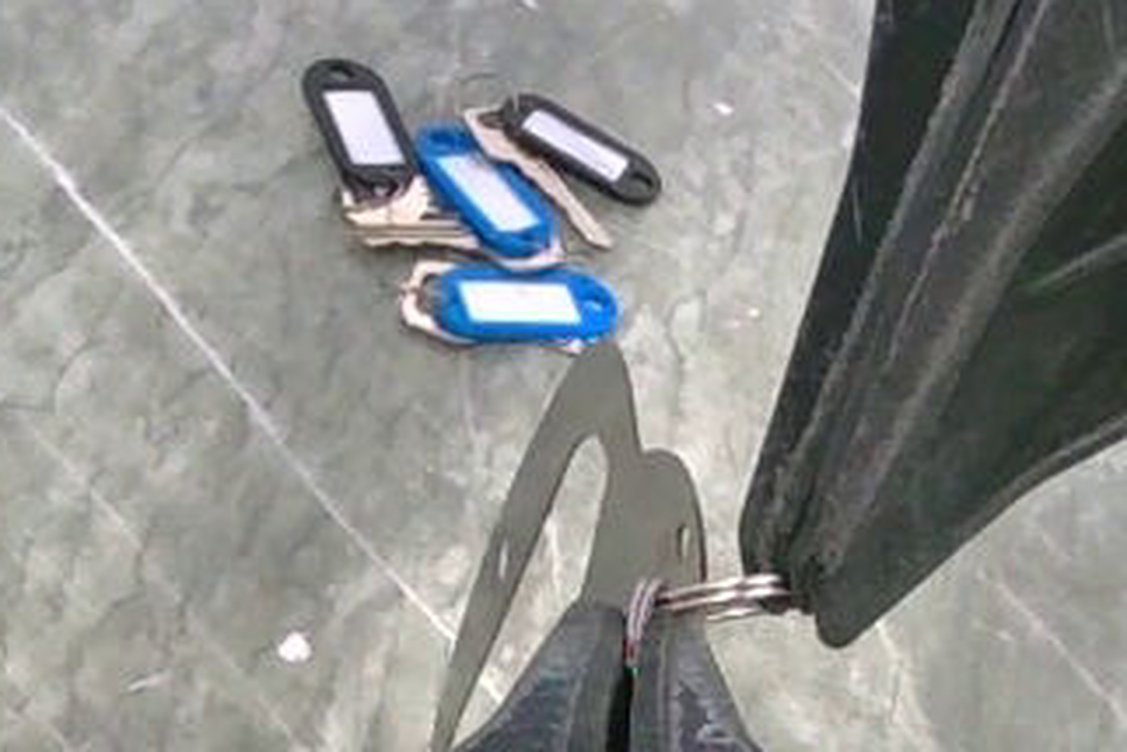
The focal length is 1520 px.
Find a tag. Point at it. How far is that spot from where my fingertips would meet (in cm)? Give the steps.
Where the fingertips would meet: at (641, 631), depth ≈ 14.9 cm
Tag: at (579, 148), depth ≈ 41.2 cm
Forward = object depth − fingertip depth = 41.2 − 14.9 = 26.3 cm
Right of the fingertips ≈ -2.8 cm
Down from the fingertips ≈ -10.1 cm
Straight-line distance = √(forward² + right² + down²) = √(26.3² + (-2.8)² + (-10.1)²) = 28.3 cm
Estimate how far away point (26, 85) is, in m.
0.363
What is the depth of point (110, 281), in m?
0.341
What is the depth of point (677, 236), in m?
0.415
